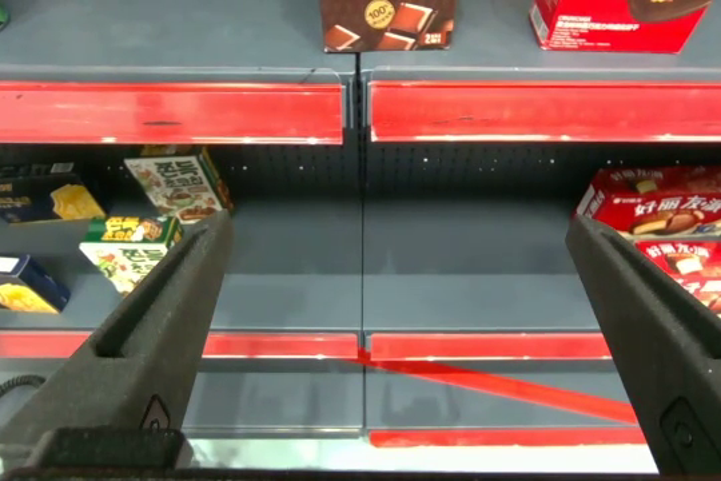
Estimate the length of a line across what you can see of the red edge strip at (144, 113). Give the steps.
Physical span ≈ 3.9 cm
Endpoints: (144, 141), (145, 84)
Apparent span = √((145 - 144)² + (141 - 84)²) = 57 px
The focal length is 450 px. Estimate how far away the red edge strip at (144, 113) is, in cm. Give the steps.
Distance from the camera = focal length · physical span / apparent span = 450 · 3.9 / 57 = 30.8 cm
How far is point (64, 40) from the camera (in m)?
0.320
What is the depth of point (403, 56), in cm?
31.4
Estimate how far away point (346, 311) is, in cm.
66.5
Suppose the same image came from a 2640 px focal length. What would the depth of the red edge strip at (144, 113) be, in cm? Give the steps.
Distance from the camera = focal length · physical span / apparent span = 2640 · 3.9 / 57 = 180.6 cm
